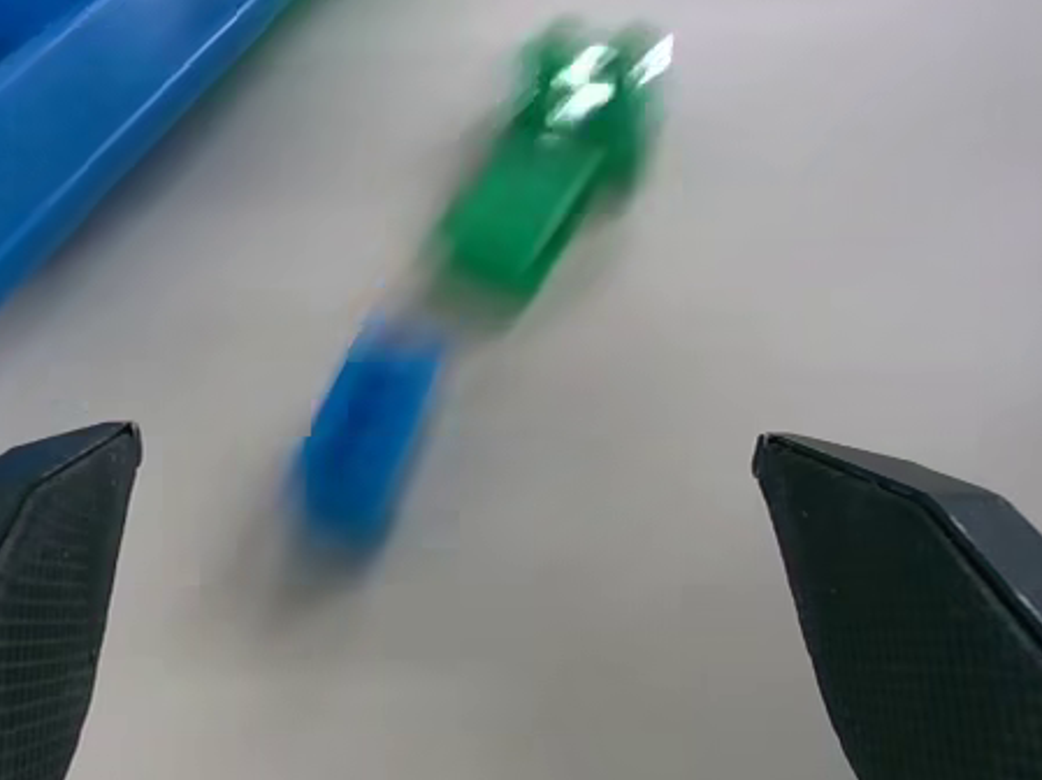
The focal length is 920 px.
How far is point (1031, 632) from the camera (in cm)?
6.2
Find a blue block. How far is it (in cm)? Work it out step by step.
Pixel: (365, 446)
Edge pixels: (314, 421), (414, 458)
Apparent size = sqrt((414 - 314)**2 + (458 - 421)**2) = 107 px
Real size ~ 1.8 cm
Depth = focal length * real size / apparent size = 920 * 1.8 / 107 = 15.5 cm
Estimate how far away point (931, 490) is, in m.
0.076
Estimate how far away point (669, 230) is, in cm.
20.0
